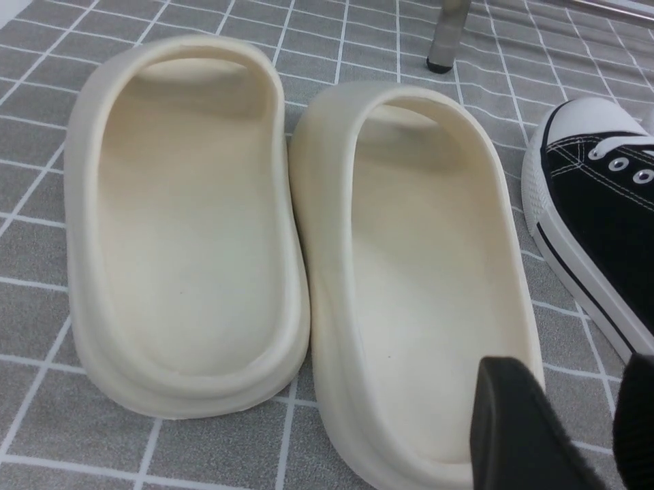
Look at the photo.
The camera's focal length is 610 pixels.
The real-world distance between the surface at (228, 209) and the surface at (21, 92) is approximately 174 millimetres.
The real-world distance between the surface at (593, 237) and the surface at (118, 382) is approximately 240 millimetres.
The real-world distance between the surface at (235, 229) and the surface at (424, 192) is approximately 104 millimetres.
In camera coordinates, the surface at (424, 192) has a depth of 322 millimetres.
Of the surface at (235, 229) and the surface at (118, 382), the one sitting further away is the surface at (235, 229).
From the look of it, the surface at (21, 92) is 370 millimetres from the camera.
The surface at (392, 313) has a depth from the camera of 265 millimetres.
In this image, the depth of the surface at (593, 237) is roughly 318 millimetres.
